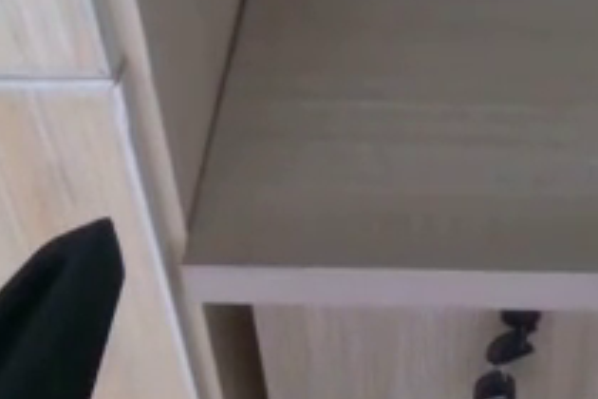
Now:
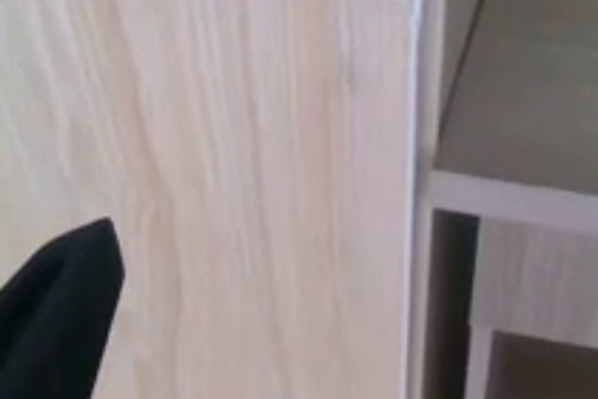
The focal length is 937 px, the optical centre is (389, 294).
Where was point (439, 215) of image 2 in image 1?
[210, 308]
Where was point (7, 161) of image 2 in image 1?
out of view
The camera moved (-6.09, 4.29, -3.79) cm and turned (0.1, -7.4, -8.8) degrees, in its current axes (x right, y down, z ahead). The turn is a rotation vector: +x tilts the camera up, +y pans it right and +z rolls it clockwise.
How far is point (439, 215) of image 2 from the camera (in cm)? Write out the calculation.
Match in image 1: (210, 308)
Lens distortion: small
With the camera's turn undone = (210, 308) rotated by (-0.1, 7.4, 8.8) degrees = (332, 291)
Parallax in x = 332 - 439 = -107 px
Pixels from centre = 332 - 389 = -57 px
Depth = (focal length * move right - pixels from centre * move ahead) / parallax = (937 * (-6.09) - (-57) * (-3.79)) / (-107) = (-5706.33 - 216.03) / (-107) = -5922.36 / (-107) = 55.3 cm
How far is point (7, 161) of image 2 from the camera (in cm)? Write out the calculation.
Match in image 1: out of view, so can't triangulate
Depth: about 57.0 cm
